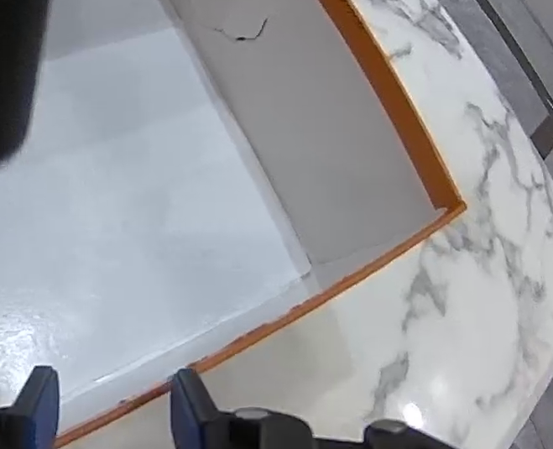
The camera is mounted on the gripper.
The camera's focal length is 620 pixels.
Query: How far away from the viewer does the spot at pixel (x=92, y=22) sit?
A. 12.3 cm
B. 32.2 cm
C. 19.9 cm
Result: B.
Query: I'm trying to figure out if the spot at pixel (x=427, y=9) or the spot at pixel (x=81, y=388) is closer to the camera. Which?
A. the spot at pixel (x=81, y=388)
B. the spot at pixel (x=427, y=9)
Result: A.
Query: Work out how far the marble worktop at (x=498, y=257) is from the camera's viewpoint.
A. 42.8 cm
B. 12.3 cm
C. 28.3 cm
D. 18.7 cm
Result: A.
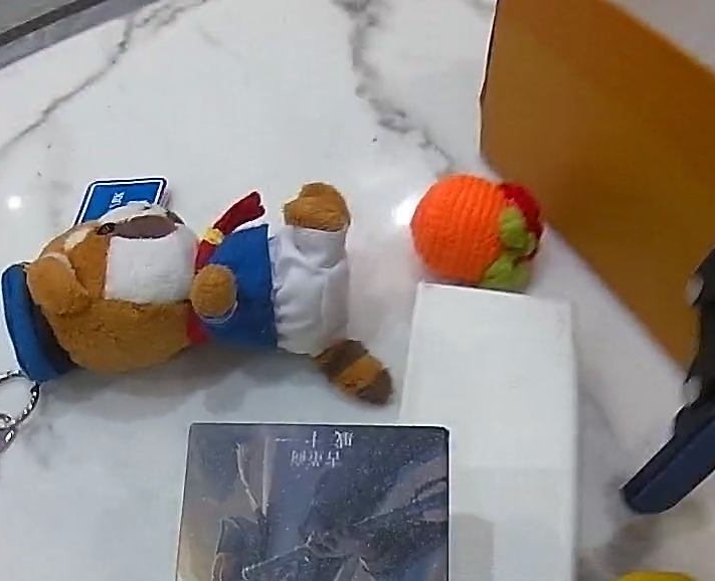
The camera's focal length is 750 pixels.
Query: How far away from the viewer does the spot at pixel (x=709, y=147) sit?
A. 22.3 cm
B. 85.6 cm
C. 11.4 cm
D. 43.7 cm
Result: A.
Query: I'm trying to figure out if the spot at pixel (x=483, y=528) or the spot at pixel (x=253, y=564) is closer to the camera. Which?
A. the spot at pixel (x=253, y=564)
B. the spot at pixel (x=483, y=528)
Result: A.
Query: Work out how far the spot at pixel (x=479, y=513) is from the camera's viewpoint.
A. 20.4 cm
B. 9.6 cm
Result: A.
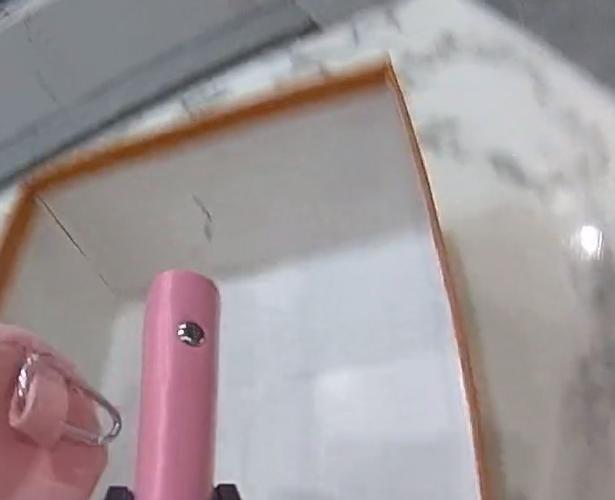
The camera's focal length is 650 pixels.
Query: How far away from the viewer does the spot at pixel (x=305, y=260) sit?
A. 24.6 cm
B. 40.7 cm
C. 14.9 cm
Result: B.
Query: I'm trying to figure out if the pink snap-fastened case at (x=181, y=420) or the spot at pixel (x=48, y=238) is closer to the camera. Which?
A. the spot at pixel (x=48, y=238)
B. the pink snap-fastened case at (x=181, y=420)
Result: B.
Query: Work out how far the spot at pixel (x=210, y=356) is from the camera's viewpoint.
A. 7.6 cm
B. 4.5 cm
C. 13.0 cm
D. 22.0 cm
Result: C.
